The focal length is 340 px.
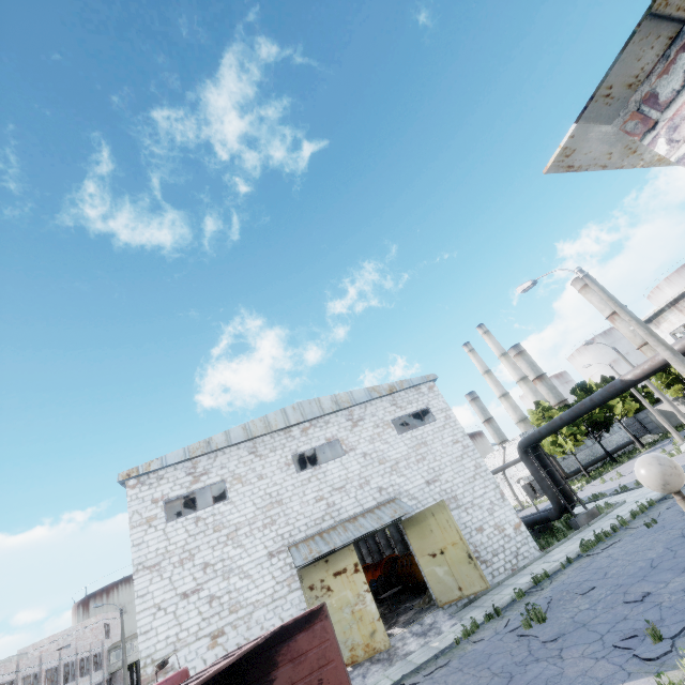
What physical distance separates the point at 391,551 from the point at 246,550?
2649 cm

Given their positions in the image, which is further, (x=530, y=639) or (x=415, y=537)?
(x=415, y=537)

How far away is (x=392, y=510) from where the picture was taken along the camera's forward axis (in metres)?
17.2

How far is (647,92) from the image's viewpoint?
5.32ft

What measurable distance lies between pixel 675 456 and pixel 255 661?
3357 centimetres

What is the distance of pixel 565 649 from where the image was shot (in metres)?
8.41

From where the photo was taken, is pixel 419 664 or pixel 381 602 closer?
pixel 419 664

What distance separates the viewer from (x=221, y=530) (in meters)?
16.2

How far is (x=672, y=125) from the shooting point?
1.57m

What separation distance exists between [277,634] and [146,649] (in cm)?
854

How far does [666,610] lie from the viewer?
7.92m

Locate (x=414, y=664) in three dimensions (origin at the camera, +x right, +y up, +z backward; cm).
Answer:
(256, -1140, -1214)

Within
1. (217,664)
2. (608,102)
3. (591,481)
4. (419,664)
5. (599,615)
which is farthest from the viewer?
(591,481)

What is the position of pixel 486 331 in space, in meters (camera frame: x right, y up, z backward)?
(31.76, 2.48, -75.56)

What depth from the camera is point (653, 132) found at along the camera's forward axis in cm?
163

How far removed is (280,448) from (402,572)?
13.0 meters

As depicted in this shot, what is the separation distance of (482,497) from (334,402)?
988cm

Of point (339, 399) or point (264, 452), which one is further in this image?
point (339, 399)

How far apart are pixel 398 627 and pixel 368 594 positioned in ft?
11.3

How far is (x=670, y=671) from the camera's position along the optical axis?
6102 mm

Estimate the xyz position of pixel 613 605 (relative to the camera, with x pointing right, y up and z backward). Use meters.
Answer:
(7.38, -7.15, -9.32)

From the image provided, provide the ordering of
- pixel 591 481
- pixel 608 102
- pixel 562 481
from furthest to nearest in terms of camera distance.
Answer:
pixel 591 481 → pixel 562 481 → pixel 608 102
